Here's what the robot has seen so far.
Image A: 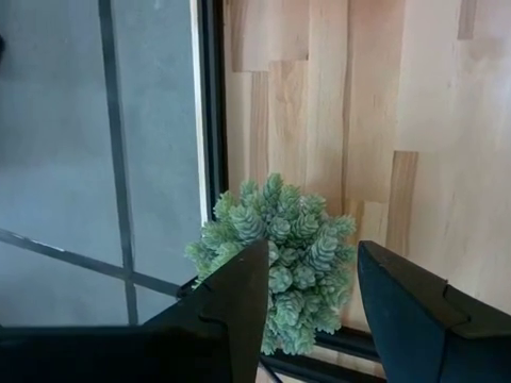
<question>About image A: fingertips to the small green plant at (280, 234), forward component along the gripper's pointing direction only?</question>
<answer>about 0.14 metres</answer>
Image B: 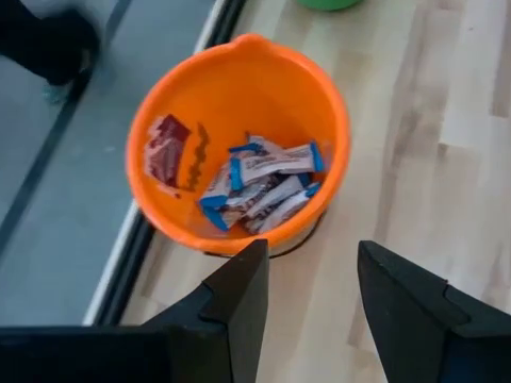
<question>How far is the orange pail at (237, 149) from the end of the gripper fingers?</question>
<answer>about 0.27 metres</answer>
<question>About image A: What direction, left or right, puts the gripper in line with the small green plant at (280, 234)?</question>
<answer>left</answer>
